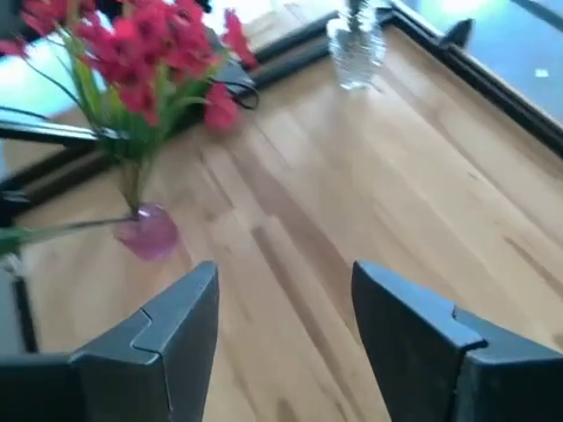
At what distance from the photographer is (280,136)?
59.8cm

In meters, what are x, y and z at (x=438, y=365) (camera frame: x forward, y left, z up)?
(0.068, -0.027, -0.027)

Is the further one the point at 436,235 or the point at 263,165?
the point at 263,165

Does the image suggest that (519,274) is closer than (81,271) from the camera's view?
Yes

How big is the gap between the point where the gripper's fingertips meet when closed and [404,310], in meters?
0.037

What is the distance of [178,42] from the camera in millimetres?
294

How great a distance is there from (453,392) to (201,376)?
4.8cm

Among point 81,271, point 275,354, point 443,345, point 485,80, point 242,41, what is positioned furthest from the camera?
point 485,80

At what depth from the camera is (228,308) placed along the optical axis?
478mm

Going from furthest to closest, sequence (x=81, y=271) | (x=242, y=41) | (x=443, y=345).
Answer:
(x=81, y=271) > (x=242, y=41) > (x=443, y=345)

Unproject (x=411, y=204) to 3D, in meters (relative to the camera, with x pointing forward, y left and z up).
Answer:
(0.518, -0.171, 0.009)

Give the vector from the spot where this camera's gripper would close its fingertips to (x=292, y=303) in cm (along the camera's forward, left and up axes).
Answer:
(36.3, -0.9, -9.5)

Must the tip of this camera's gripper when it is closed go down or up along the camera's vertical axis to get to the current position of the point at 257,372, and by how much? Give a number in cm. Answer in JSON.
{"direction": "down", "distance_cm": 16.8}

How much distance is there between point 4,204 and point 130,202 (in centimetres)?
27.0

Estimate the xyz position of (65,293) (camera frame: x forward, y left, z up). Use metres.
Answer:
(0.512, 0.302, -0.115)

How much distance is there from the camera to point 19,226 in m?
0.573

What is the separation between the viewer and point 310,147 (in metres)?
0.582

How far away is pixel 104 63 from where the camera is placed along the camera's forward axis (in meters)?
0.279

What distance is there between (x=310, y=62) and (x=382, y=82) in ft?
0.426

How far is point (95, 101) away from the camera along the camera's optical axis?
12.63 inches

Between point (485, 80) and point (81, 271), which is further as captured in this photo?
point (485, 80)

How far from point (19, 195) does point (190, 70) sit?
431mm

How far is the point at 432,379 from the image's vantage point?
0.229 feet

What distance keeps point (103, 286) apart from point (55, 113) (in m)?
0.381

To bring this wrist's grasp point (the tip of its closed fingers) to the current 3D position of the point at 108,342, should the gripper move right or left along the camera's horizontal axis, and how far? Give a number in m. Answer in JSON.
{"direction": "left", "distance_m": 0.032}

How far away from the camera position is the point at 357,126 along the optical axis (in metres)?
0.591

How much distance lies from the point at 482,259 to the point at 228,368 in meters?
0.331
